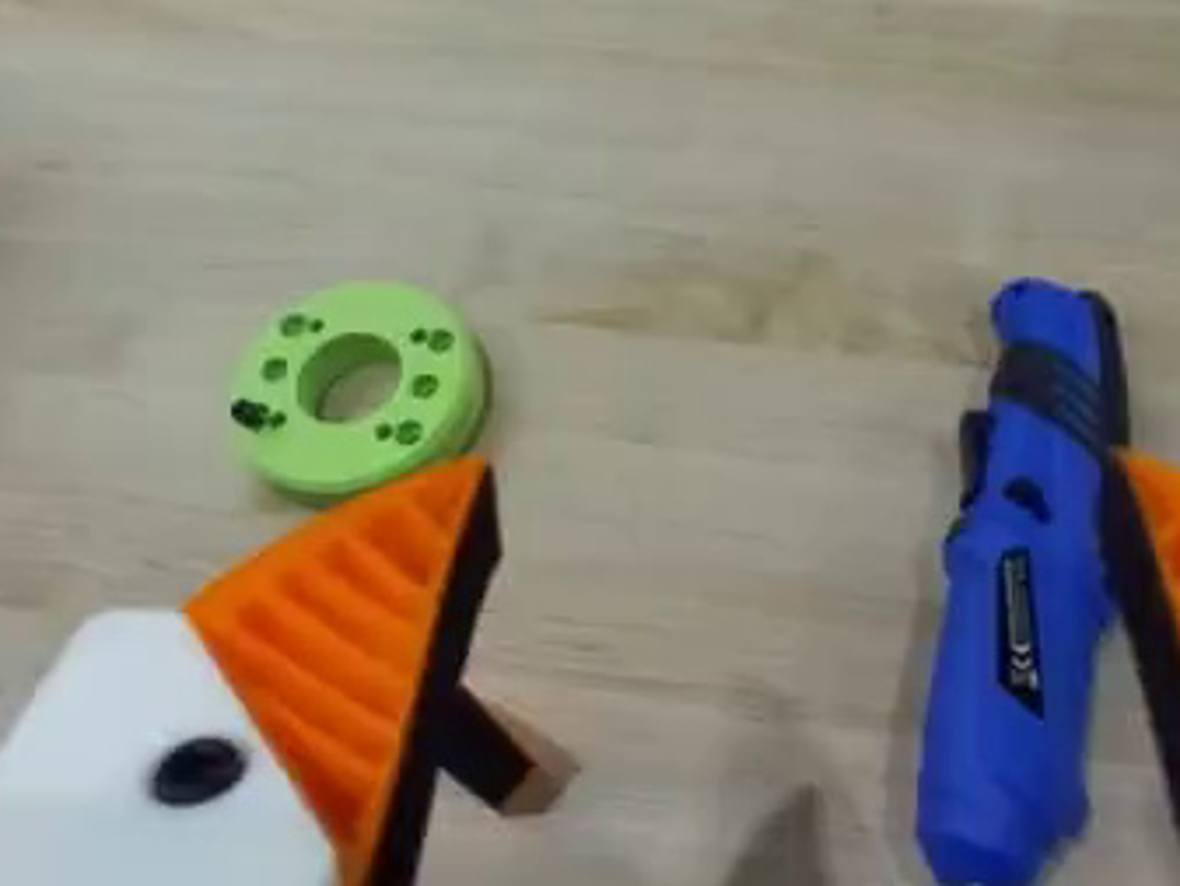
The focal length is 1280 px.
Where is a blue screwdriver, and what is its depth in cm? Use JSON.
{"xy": [1031, 604], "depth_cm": 37.6}
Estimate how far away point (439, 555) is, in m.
0.18
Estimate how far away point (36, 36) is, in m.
0.59
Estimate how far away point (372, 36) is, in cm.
57.1
